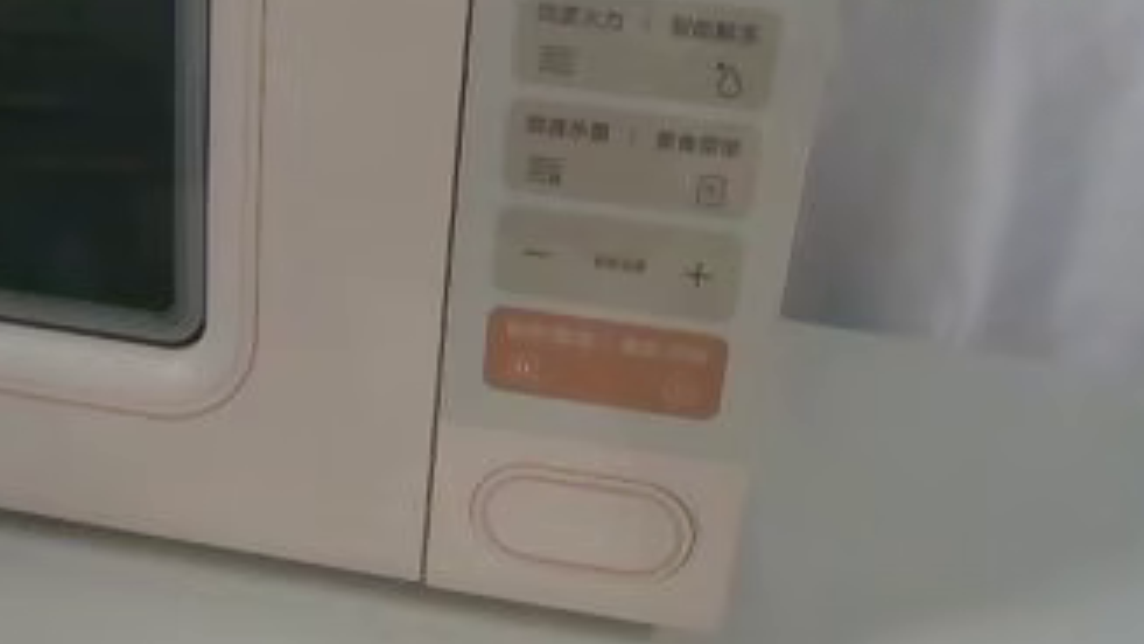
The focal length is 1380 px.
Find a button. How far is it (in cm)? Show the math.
Position in the image: (561, 519)
Edges: (473, 505), (694, 537)
Span in pixels = √((694 − 473)² + (537 − 505)²) = 223 px
True span ≈ 5.8 cm
Distance = focal length × true span / span in pixels = 1380 × 5.8 / 223 = 35.9 cm
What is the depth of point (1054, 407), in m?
0.540
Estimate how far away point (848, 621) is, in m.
0.402
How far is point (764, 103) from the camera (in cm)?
31.4
